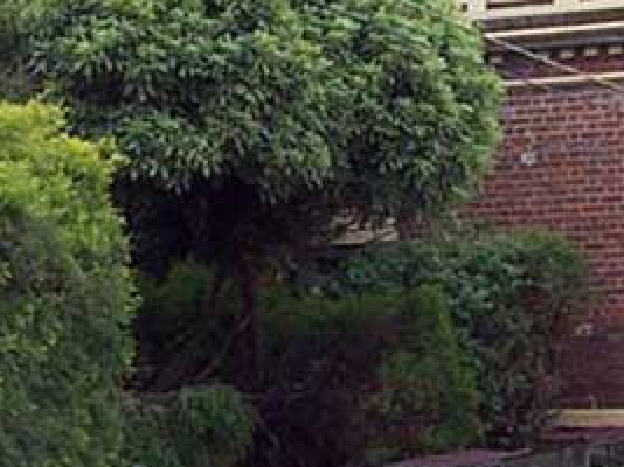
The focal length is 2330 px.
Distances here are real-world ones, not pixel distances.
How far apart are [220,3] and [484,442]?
17.8 ft

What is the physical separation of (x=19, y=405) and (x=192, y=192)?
22.7 feet

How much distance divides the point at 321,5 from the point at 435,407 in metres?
3.39

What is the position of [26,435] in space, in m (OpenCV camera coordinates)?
(-1.21, 0.85, 9.90)

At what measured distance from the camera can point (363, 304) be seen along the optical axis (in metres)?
18.0

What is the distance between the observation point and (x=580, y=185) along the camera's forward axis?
2267 centimetres

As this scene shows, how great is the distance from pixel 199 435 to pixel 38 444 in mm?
4820

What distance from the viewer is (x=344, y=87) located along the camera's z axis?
16406 mm

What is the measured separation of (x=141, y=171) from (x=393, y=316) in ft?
9.95

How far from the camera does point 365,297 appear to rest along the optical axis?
60.3ft

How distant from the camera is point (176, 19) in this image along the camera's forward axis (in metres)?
15.7

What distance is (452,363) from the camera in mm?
18296

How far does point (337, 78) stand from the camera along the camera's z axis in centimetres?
1637

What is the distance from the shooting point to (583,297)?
21484 mm

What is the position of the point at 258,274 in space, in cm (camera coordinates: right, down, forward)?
(-41, 31, 1776)

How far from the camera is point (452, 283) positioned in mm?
19659

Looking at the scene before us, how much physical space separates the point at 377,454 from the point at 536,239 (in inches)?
159

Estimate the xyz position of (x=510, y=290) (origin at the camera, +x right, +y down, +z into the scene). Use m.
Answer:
(1.69, 0.48, 19.87)
